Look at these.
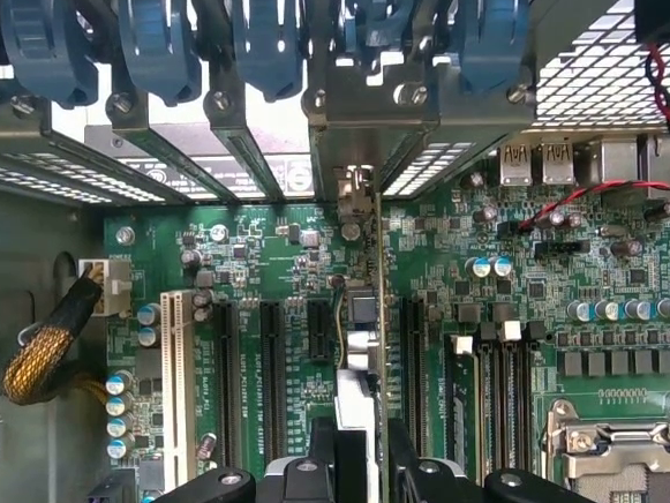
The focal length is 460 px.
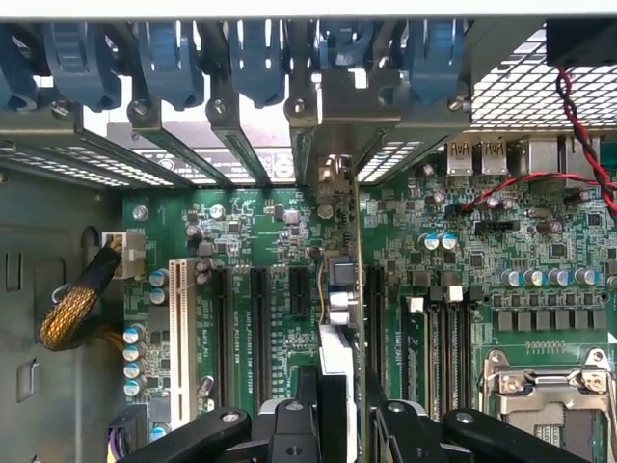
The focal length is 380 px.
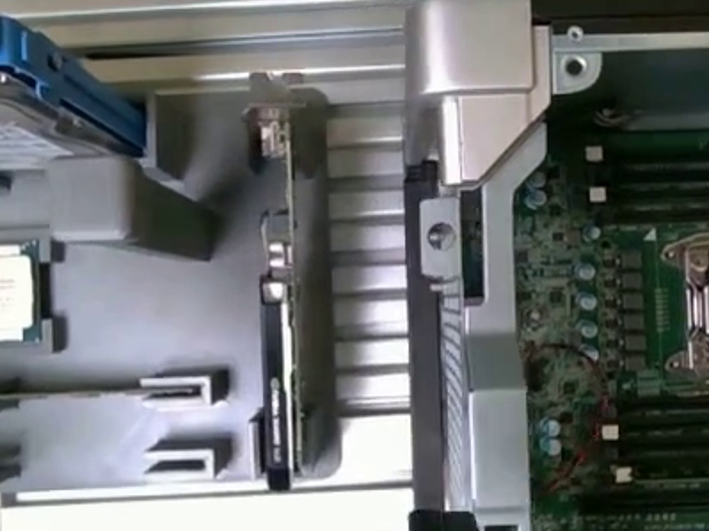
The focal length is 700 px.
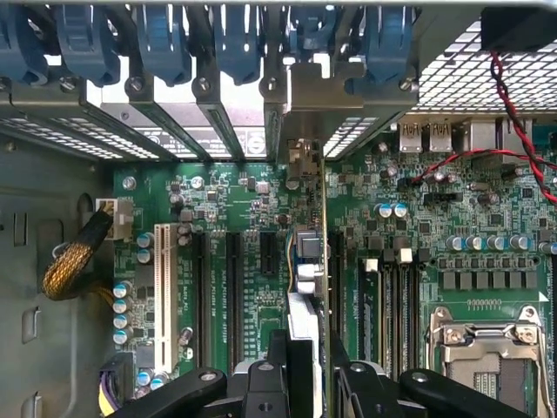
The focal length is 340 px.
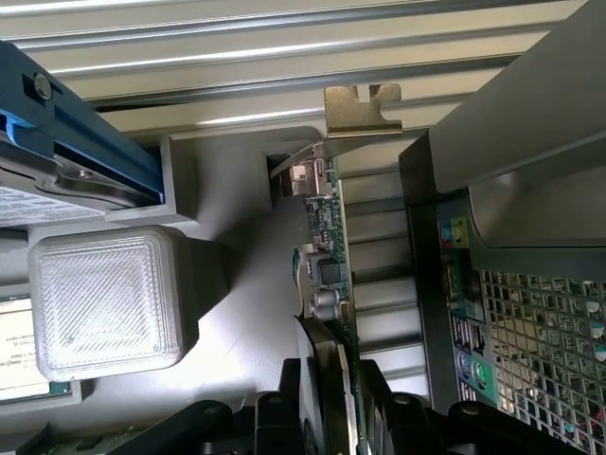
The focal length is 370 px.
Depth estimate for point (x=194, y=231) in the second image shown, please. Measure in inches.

8.0in, roughly.

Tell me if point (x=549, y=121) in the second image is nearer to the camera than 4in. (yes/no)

no

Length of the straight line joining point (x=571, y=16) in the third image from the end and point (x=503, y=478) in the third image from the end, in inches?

It's about 5.4in.

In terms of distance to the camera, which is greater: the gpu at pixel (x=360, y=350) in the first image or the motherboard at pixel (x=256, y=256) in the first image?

The farther one is the motherboard.

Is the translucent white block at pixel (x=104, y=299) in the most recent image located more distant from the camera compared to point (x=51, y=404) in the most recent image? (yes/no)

no

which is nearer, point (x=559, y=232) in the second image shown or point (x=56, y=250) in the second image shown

Point (x=56, y=250) in the second image shown is closer.

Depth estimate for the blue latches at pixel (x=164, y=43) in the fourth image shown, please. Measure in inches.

Estimated at 3.5in.

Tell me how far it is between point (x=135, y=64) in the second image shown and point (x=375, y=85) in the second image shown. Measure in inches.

My estimate is 2.4in.

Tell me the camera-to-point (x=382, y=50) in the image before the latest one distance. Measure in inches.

Roughly 3.6in from the viewpoint.

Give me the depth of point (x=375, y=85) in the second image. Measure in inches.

3.8in, roughly.

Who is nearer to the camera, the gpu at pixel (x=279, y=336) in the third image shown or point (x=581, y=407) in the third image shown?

Looks like the gpu at pixel (x=279, y=336) in the third image shown.

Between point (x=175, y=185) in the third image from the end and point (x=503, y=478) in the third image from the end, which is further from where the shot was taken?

Point (x=175, y=185) in the third image from the end, it's more distant.

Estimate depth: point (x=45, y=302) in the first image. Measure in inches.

It's 6.7in away.

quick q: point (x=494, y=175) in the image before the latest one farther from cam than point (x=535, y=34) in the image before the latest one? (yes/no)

yes

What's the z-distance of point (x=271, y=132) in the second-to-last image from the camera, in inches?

Point (x=271, y=132) in the second-to-last image sits about 5.8in away.

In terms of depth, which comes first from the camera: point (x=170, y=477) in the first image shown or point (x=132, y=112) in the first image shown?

Going with point (x=132, y=112) in the first image shown.

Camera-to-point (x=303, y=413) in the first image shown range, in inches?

I'd estimate 7.9in.

